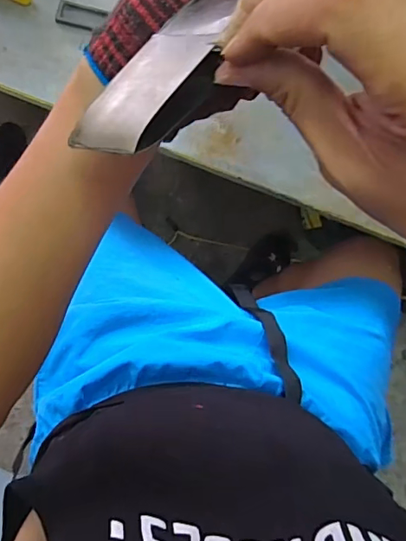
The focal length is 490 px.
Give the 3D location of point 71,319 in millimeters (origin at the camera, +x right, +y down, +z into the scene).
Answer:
(-140, 51, 509)

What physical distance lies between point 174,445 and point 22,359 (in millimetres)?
144

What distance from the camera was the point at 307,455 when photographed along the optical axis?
0.406m

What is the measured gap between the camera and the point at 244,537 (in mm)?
312

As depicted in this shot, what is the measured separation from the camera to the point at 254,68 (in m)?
0.178

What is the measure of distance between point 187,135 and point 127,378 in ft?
0.985

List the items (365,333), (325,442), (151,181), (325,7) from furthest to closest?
(151,181)
(365,333)
(325,442)
(325,7)

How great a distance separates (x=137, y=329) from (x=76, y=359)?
6.8 cm

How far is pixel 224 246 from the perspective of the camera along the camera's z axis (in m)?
1.372

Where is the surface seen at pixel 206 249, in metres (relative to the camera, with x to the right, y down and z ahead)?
(0.005, -0.062, 1.367)

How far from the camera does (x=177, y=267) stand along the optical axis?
626 mm

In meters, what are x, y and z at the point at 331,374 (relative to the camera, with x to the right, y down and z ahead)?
(0.135, 0.110, 0.562)

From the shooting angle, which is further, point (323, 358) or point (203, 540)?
point (323, 358)

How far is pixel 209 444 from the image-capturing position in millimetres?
384

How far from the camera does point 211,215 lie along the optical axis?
1349 millimetres

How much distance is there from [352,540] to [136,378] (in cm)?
23.1

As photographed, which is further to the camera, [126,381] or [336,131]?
[126,381]

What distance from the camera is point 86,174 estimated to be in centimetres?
26.1

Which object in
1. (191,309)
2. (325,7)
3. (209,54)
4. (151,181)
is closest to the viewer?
(325,7)

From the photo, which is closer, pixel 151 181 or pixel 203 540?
pixel 203 540

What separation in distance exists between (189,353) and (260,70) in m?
0.336

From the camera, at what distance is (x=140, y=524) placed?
293mm

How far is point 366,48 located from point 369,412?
48.4 cm
